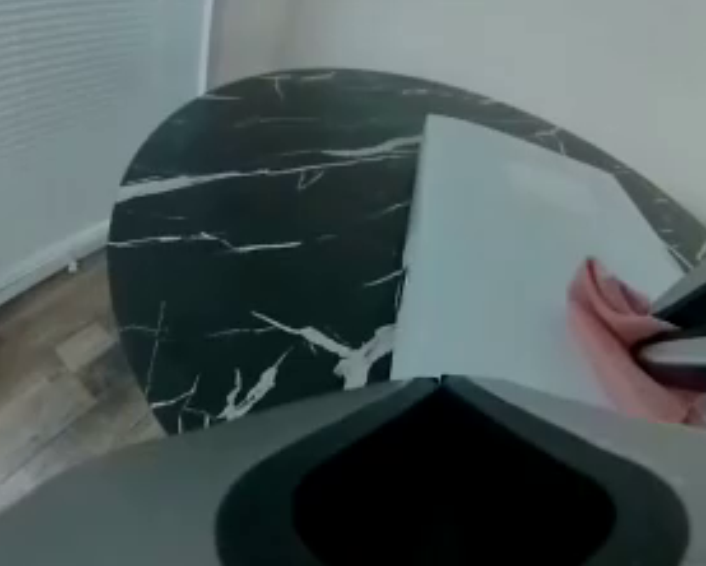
Q1. Is the cloth at 610,322 nearer the camera than the point at 161,182, or is it the reverse? Tell me briefly.
A1. Should be the cloth at 610,322.

Q2. Roughly how far is the cloth at 610,322 from the point at 330,3 in the actual scene? Tell me briefly.
A2. roughly 1.275 metres

Q3. Depth estimate for the point at 600,383, please. Tell me briefly.
A3. Estimated at 0.176 metres.

Q4. Which is the more distant of the point at 628,187 and the point at 154,14? Tell me briefly.
A4. The point at 154,14 is the farther one.

Q5. Tell me the distance from the viewpoint to the point at 373,57. Tell me briefly.
A5. It's about 1.068 metres away.

Q6. How far from the camera would you say the point at 330,3 is? Tell me briefly.
A6. I'd say 1.040 metres.

Q7. From the viewpoint of this shot, is the point at 482,205 under 0.5 metres away?
A7. yep

Q8. Using depth, how far is the point at 600,383 from the point at 373,57? Tell me briefly.
A8. ~1.172 metres

